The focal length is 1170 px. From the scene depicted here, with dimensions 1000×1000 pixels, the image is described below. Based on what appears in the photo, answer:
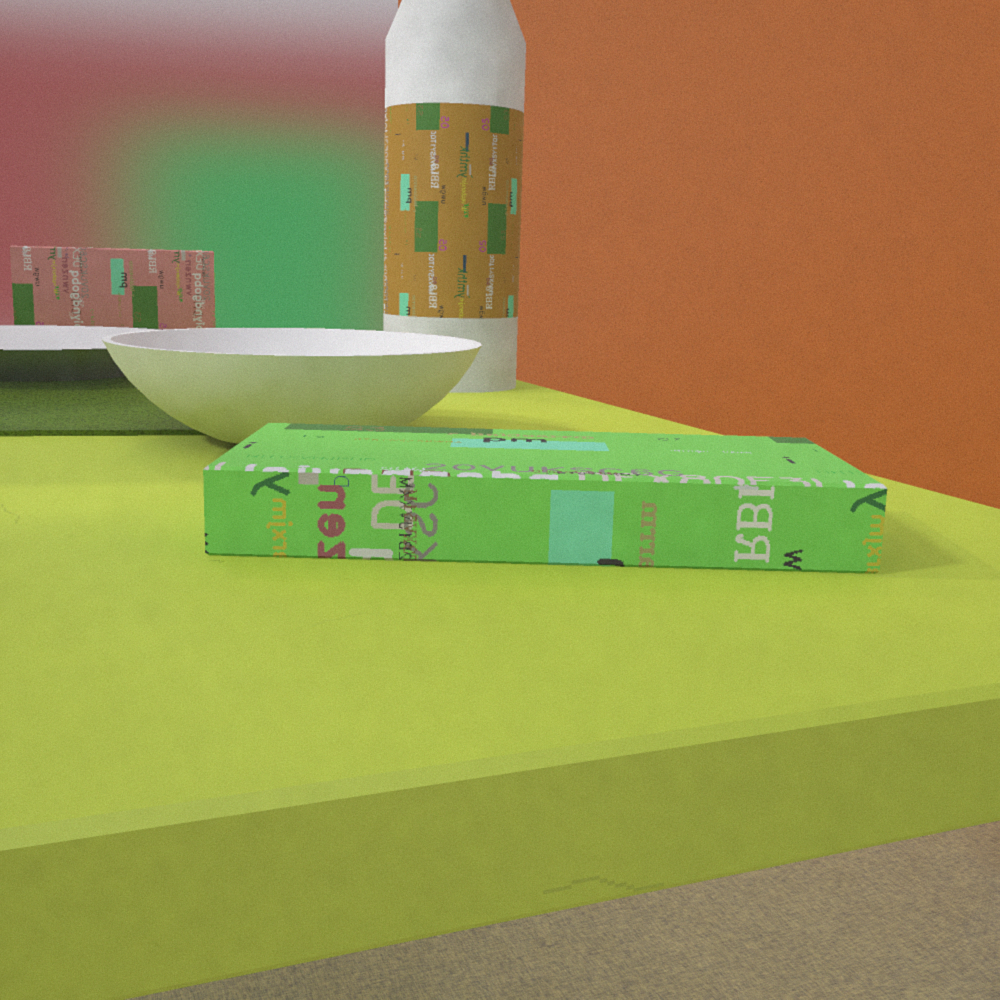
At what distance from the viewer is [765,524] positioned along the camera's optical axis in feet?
0.920

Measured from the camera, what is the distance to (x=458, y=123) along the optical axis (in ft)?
1.990

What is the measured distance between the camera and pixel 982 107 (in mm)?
3151

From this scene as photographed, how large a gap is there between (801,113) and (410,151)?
335.0 centimetres

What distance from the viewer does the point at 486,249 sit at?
62.5cm

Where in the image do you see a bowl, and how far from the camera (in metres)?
[290, 382], 0.391 metres

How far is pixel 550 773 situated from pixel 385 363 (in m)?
0.244

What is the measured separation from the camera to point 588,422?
1.751 feet

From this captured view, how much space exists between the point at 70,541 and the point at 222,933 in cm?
15.8

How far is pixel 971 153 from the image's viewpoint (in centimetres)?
319.0

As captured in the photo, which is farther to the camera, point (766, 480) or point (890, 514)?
point (890, 514)

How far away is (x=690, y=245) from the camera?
409.9cm

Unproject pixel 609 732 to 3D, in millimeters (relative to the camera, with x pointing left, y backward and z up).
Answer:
(-17, -184, -37)

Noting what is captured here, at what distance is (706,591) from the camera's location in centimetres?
26.5

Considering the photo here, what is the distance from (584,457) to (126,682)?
0.469 feet

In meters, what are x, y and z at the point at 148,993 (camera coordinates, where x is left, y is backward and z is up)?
(0.048, -0.160, -0.067)

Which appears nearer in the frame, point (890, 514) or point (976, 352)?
point (890, 514)

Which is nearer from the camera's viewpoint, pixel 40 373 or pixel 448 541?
pixel 448 541
